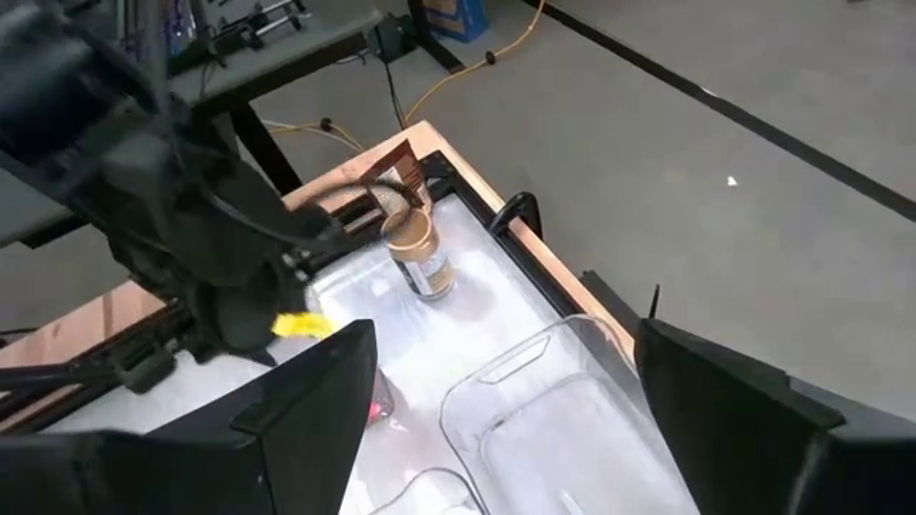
Operator: The distance from the gripper fingertips to the tan-topped jar at [418, 258] is what?
A: 12.7 cm B: 22.9 cm C: 41.4 cm
Robot: C
